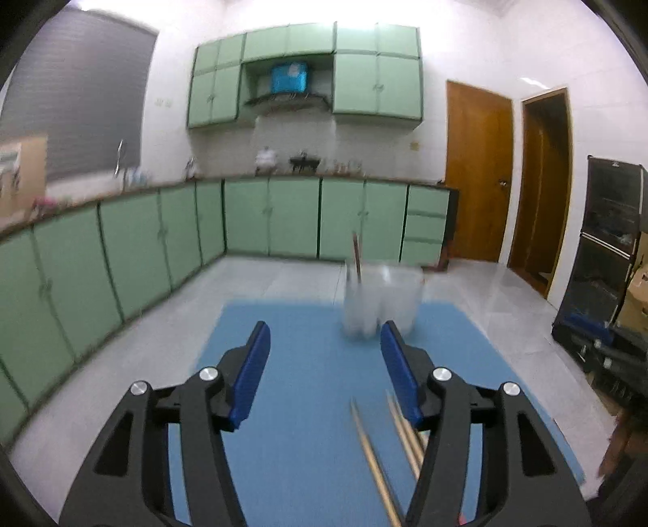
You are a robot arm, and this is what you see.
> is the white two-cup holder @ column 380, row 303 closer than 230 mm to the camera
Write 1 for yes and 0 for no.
0
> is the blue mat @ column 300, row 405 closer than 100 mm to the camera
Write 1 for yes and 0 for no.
0
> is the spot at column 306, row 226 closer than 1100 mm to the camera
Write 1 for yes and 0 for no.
0
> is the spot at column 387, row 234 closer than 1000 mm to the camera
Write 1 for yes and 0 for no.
0
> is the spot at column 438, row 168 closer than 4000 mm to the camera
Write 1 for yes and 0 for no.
1
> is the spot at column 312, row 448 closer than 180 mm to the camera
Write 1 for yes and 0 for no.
0
